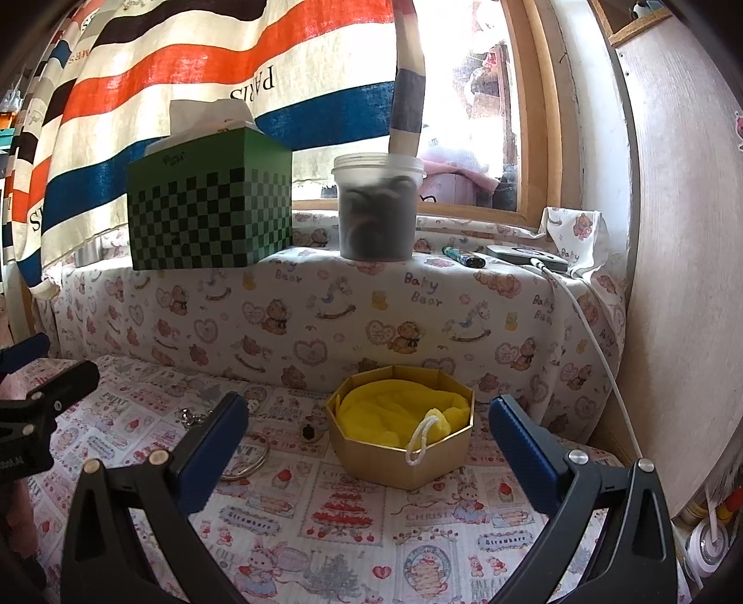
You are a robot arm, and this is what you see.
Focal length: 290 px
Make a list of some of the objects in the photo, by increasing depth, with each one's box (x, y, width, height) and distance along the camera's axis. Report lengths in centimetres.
- white cable: [405, 415, 33, 51]; 17.5 cm
- green checkered tissue box: [127, 128, 165, 142]; 21.8 cm
- silver chain bracelet: [176, 407, 94, 75]; 23.0 cm
- yellow cloth pouch: [336, 379, 134, 72]; 24.4 cm
- clear plastic container: [332, 153, 93, 109]; 24.8 cm
- black electronic device: [487, 244, 81, 29]; 27.2 cm

